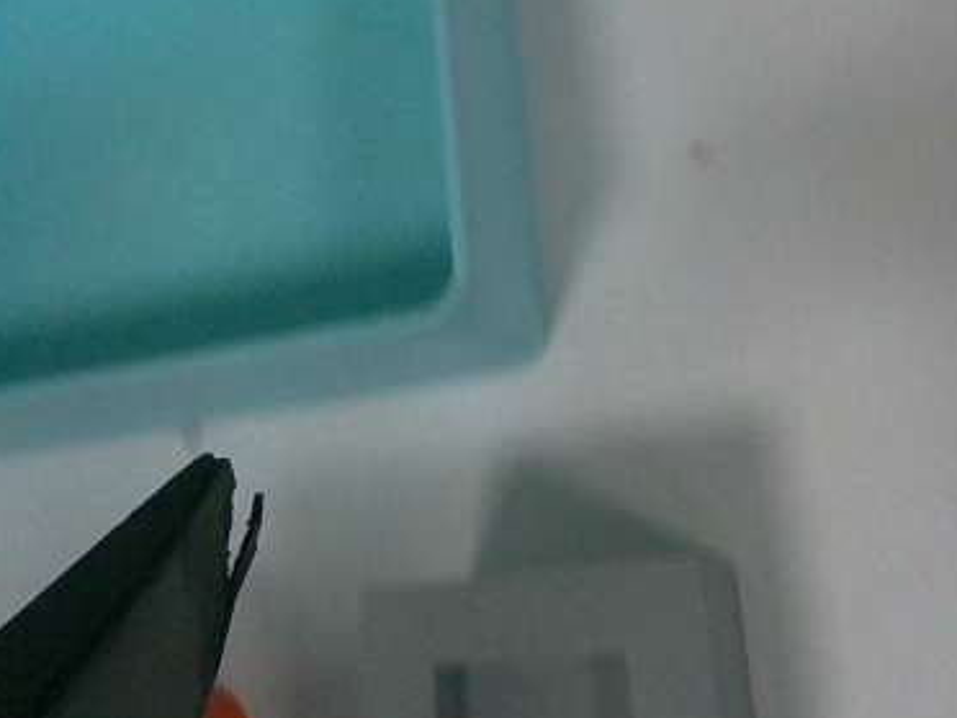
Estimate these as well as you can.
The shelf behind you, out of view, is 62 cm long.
Question: Compute the up-down displacement of the square-recess cube at (562, 711) from the gripper's pointing axis in the tool frame. Give it in centimeters. Roughly is fine. Tell me briefly.
Answer: Nudge it 16 centimetres down.

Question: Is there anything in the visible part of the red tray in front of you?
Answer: The tray is teal, not red; it looks empty.

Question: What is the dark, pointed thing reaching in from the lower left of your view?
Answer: It looks like one of your gripper's fingers.

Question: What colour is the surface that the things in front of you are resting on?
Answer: White or light grey.

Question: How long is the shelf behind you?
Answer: The shelf behind you is 62 cm long.

Question: how far do the fingers have to go forward to get to the square-recess cube at (562, 711)
Give it in centimeters. Roughly is fine. Tell me briefly.
Answer: Approx. 9 centimetres.

